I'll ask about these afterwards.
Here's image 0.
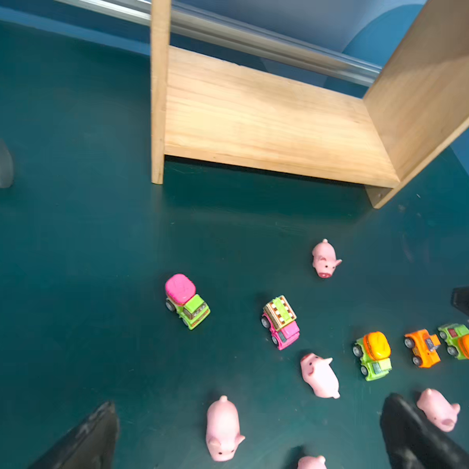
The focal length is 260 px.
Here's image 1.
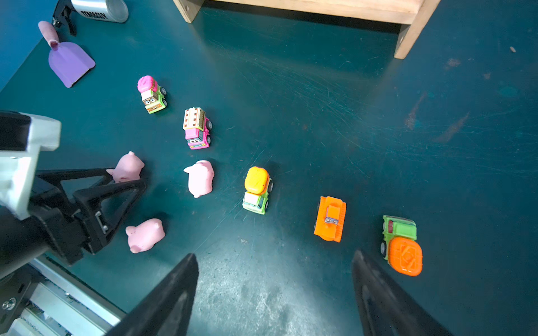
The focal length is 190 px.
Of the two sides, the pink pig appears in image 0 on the right.
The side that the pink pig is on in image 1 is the left.
